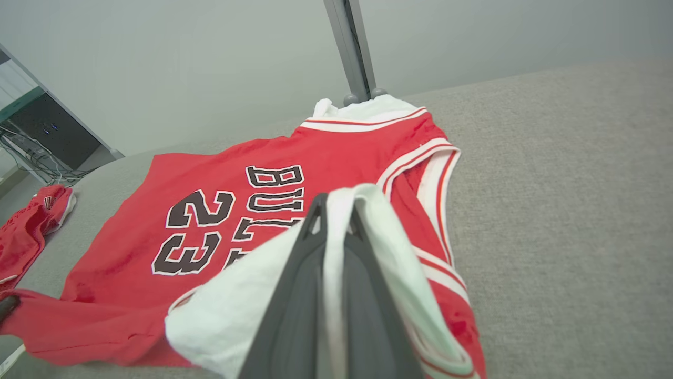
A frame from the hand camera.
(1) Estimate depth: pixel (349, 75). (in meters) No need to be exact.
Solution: Roughly 0.61 meters
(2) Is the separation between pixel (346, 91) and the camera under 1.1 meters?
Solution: Yes
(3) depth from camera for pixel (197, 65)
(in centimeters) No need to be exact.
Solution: Roughly 65 centimeters
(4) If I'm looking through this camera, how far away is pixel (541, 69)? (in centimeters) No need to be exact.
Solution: Roughly 51 centimeters
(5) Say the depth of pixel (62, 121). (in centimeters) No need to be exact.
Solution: Roughly 161 centimeters
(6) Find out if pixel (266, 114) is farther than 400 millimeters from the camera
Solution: Yes
